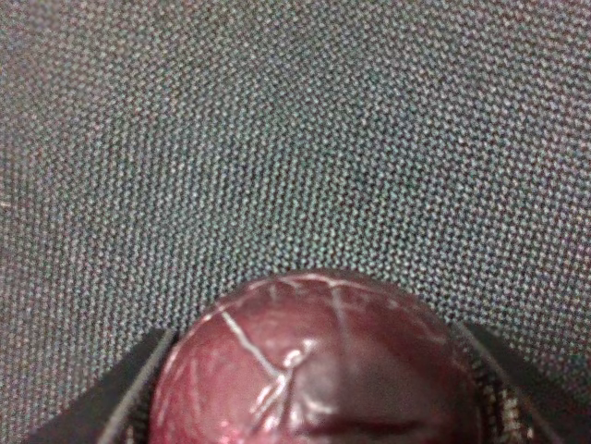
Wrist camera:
Please tell me the depth of the ball seen at <305, 342> as seen from the camera.
a: 80 mm
b: 34 mm
c: 52 mm
a: 80 mm
Is the spot at pixel <238, 129> at a shallower depth than the spot at pixel <394, 411>?
a: Yes
b: No
b: No
What's the range from the camera to the spot at pixel <369, 154>?
a: 118 mm
b: 60 mm
c: 15 mm
d: 30 mm
a: 118 mm
I'm wondering how far the spot at pixel <394, 411> is from the ball seen at <305, 342>.
15 mm
Checking: how far is the spot at pixel <31, 304> from my camera right now?
a: 130 mm
b: 218 mm
c: 77 mm
a: 130 mm
The spot at pixel <199, 258> to the spot at pixel <238, 129>, how far?
a: 30 mm
b: 16 mm
a: 30 mm
From the spot at pixel <369, 154>, how far is the spot at pixel <431, 29>?
a: 27 mm
b: 54 mm
c: 14 mm
a: 27 mm
